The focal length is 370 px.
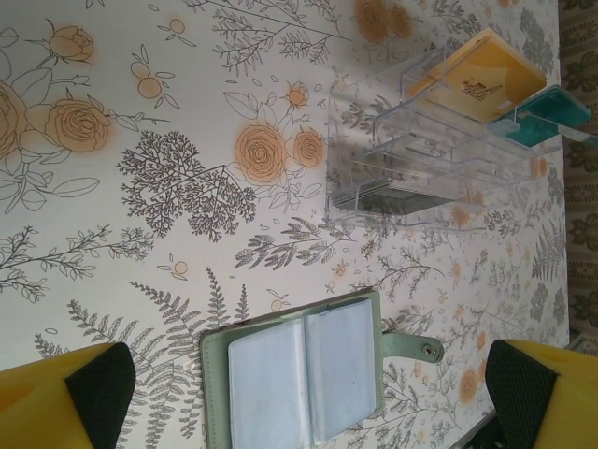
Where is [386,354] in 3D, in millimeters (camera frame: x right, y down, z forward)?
(75, 116, 324)

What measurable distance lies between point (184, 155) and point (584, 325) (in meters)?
0.762

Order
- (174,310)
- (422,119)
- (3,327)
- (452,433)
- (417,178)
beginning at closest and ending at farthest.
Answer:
1. (3,327)
2. (174,310)
3. (422,119)
4. (417,178)
5. (452,433)

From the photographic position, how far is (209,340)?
21.8cm

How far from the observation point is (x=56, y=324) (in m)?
0.174

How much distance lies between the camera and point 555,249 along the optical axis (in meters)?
0.588

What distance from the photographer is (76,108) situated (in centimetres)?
17.9

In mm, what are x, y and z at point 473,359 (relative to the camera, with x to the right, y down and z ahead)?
(200, 157, 422)

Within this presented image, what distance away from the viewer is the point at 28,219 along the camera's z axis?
0.167 m

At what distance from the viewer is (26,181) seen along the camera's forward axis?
167mm

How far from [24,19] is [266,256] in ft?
0.576

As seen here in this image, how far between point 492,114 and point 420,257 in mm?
147

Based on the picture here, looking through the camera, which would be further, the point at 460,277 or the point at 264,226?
the point at 460,277

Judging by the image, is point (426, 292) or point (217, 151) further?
point (426, 292)

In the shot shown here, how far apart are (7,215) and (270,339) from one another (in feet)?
0.516

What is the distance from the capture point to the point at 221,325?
0.227 metres

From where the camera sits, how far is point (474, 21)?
42.5cm
